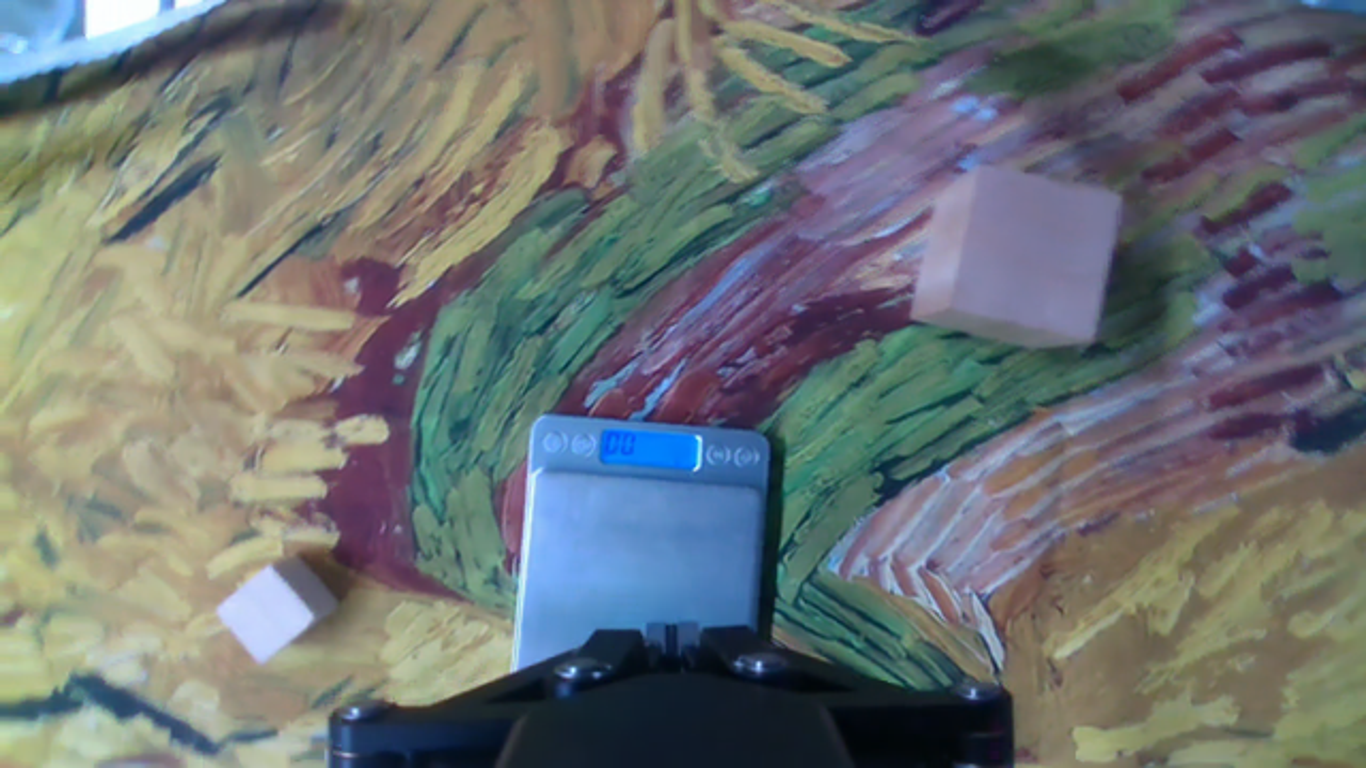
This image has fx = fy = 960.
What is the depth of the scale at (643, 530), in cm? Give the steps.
Actual size ≈ 10.5 cm
Edges: (523, 541), (764, 559)
Apparent size = √((764 − 523)² + (559 − 541)²) = 242 px
Depth = focal length × actual size ÷ apparent size = 960 × 10.5 ÷ 242 = 41.7 cm
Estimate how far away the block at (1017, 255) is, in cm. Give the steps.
Actual size ≈ 6.9 cm
Edges: (1000, 340), (1034, 175)
Apparent size = √((1034 − 1000)² + (340 − 175)²) = 168 px
Depth = focal length × actual size ÷ apparent size = 960 × 6.9 ÷ 168 = 39.4 cm
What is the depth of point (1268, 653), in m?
0.43
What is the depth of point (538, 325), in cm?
43.4
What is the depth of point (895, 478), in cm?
43.4
